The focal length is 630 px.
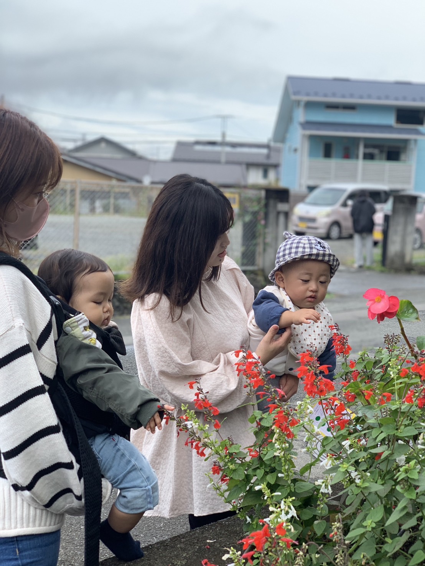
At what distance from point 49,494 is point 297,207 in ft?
62.1

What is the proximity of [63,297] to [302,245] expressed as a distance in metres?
0.89

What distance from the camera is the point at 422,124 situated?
36031 mm

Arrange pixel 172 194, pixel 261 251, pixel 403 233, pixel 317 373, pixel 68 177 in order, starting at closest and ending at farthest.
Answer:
pixel 317 373 < pixel 172 194 < pixel 261 251 < pixel 403 233 < pixel 68 177

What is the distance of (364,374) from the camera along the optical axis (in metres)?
1.97

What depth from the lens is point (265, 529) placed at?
125 cm

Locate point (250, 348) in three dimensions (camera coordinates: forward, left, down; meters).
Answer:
(2.45, -0.15, 0.25)

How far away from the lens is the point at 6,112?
58.9 inches

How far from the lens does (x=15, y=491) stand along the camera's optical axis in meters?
1.50

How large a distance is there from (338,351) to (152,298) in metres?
0.65

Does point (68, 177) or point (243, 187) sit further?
point (68, 177)

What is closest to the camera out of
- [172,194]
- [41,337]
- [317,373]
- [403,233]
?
[41,337]

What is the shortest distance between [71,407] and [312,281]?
1.10 meters

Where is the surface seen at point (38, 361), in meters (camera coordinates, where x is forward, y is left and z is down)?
(1.52, 0.42, 0.19)

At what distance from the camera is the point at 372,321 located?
7.42 meters

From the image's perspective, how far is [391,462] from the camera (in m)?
1.46

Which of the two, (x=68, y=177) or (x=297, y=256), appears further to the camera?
(x=68, y=177)

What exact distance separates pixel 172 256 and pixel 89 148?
80.2m

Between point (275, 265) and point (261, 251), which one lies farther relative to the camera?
point (261, 251)

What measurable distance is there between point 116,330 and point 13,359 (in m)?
0.70

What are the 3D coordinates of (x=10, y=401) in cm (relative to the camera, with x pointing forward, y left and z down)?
(142, 45, 26)

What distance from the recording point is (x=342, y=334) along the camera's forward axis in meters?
2.04

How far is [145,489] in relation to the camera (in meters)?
1.81
